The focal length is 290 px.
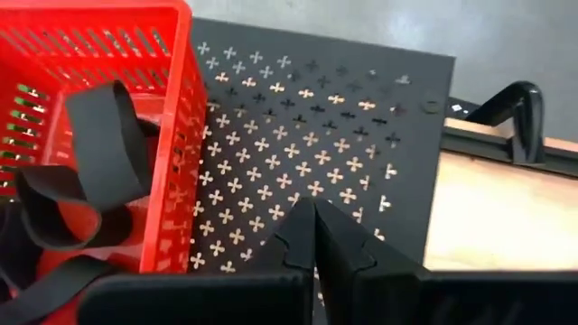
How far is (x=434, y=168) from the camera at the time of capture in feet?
0.46

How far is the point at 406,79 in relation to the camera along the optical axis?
149mm

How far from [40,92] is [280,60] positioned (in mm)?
136

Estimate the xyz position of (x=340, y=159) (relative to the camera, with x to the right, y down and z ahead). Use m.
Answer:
(0.026, -0.001, 0.144)

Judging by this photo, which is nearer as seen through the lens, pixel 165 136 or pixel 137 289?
pixel 137 289

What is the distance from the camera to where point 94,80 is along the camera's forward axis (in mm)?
163

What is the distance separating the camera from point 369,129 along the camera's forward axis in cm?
14.6

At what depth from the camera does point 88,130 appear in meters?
0.13

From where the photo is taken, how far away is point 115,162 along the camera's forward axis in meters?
0.13

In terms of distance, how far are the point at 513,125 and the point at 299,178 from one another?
0.815 feet

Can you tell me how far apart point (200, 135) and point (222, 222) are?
45 mm

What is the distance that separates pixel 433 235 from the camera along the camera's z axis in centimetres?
27.6

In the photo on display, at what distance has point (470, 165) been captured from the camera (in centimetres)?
28.7

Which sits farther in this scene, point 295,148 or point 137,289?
point 295,148

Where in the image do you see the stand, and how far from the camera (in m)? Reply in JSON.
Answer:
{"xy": [307, 117], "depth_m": 0.149}

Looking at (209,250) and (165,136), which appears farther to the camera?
(209,250)

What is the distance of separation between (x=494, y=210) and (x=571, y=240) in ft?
0.22

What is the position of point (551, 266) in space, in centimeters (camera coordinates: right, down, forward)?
(23.7, 9.5, 26.1)
